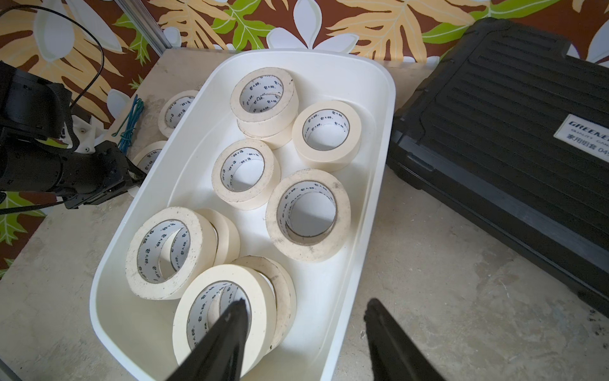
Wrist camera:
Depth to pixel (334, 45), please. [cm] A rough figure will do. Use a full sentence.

In this image, the depth of pixel (334, 45) is roughly 49 cm.

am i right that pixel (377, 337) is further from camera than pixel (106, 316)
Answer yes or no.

No

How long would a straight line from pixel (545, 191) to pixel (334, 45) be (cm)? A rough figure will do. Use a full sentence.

The Euclidean distance from pixel (545, 191) to pixel (334, 45) measures 45 cm.

